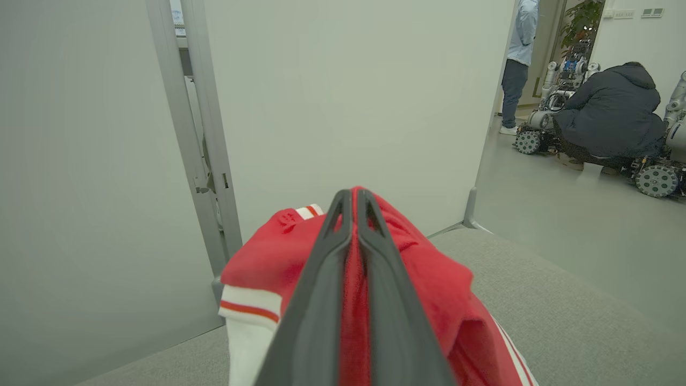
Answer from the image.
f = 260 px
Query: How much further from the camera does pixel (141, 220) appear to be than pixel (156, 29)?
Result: 10.1 cm
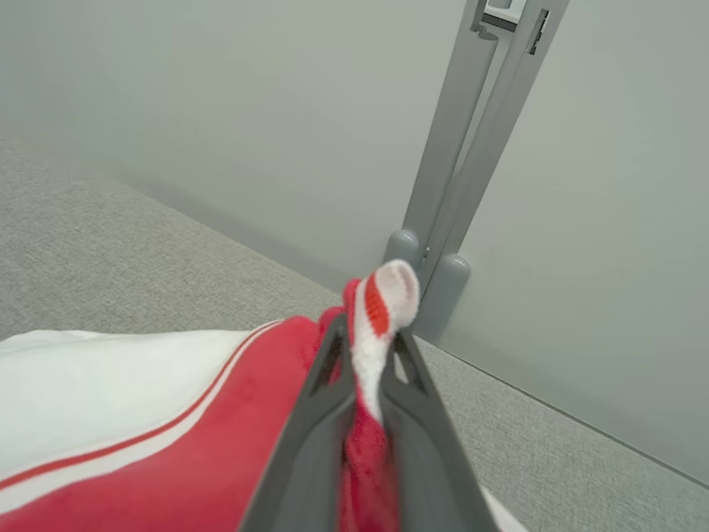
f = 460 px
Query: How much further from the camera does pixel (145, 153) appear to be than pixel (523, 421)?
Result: 46.3 cm
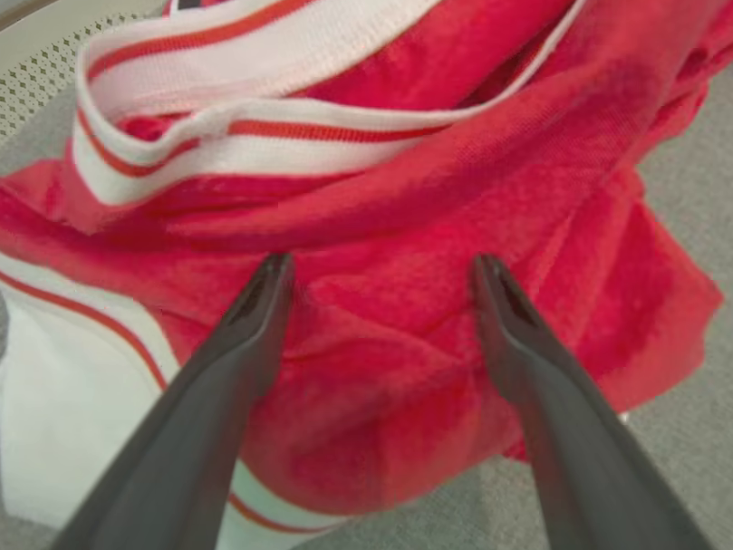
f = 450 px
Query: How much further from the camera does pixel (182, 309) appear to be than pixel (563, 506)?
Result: 3.5 cm
